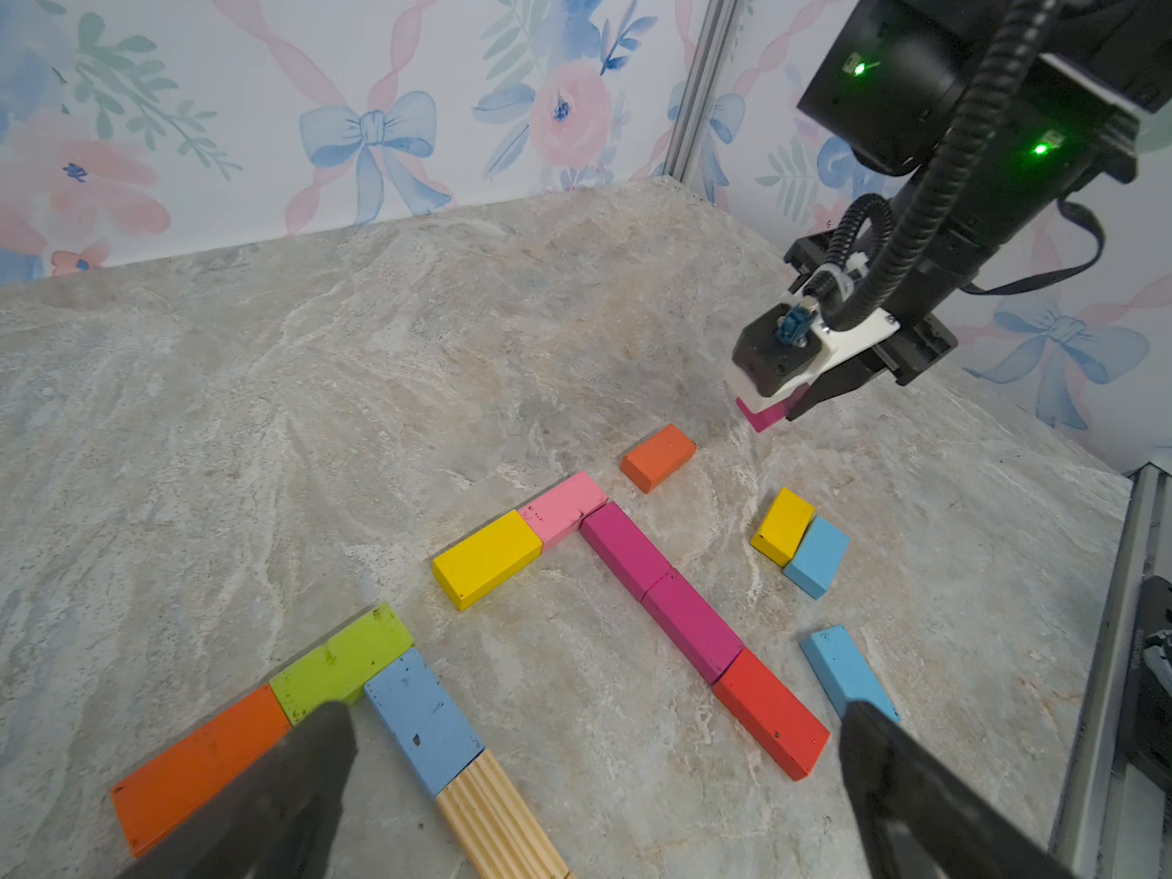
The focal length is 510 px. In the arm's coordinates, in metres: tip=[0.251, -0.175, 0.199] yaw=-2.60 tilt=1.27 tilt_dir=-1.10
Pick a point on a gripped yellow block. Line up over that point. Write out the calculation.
Gripped yellow block: pixel (489, 557)
Going straight down, the gripper lands at: (513, 872)
Error right in the picture ≈ -0.031 m
Error up in the picture ≈ 0.137 m
Picture right, in the arm's axes = (cos(yaw), sin(yaw)) = (cos(-2.60), sin(-2.60)) = (-0.857, -0.516)
Picture up, in the arm's axes = (-sin(yaw), cos(yaw)) = (0.516, -0.857)
Move = error right · picture right + error up · picture up = -0.031 · (-0.857, -0.516) + 0.137 · (0.516, -0.857) = (0.097, -0.101) m
New position = tip + move = (0.251, -0.175) + (0.097, -0.101) = (0.348, -0.276) m
Distance to move = √(0.097² + (-0.101)²) = 0.140 m
Lined up already (within 0.02 m)? 0.140 ≥ 0.02, so no
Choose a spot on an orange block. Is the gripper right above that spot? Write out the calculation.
Orange block: pixel (160, 794)
Going straight down, the gripper lands at: (513, 872)
Error right in the picture ≈ -0.147 m
Error up in the picture ≈ 0.019 m
Picture right, in the arm's axes = (cos(yaw), sin(yaw)) = (cos(-2.60), sin(-2.60)) = (-0.857, -0.516)
Picture up, in the arm's axes = (-sin(yaw), cos(yaw)) = (0.516, -0.857)
Move = error right · picture right + error up · picture up = -0.147 · (-0.857, -0.516) + 0.019 · (0.516, -0.857) = (0.136, 0.060) m
New position = tip + move = (0.251, -0.175) + (0.136, 0.060) = (0.387, -0.115) m
Distance to move = √(0.136² + 0.060²) = 0.149 m
Lined up (within 0.02 m)? 0.149 ≥ 0.02, so no
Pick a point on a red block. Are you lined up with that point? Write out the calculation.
Red block: pixel (788, 731)
Going straight down, the gripper lands at: (513, 872)
Error right in the picture ≈ 0.143 m
Error up in the picture ≈ 0.057 m
Picture right, in the arm's axes = (cos(yaw), sin(yaw)) = (cos(-2.60), sin(-2.60)) = (-0.857, -0.516)
Picture up, in the arm's axes = (-sin(yaw), cos(yaw)) = (0.516, -0.857)
Move = error right · picture right + error up · picture up = 0.143 · (-0.857, -0.516) + 0.057 · (0.516, -0.857) = (-0.093, -0.123) m
New position = tip + move = (0.251, -0.175) + (-0.093, -0.123) = (0.158, -0.298) m
Distance to move = √((-0.093)² + (-0.123)²) = 0.154 m
Lined up (within 0.02 m)? 0.154 ≥ 0.02, so no
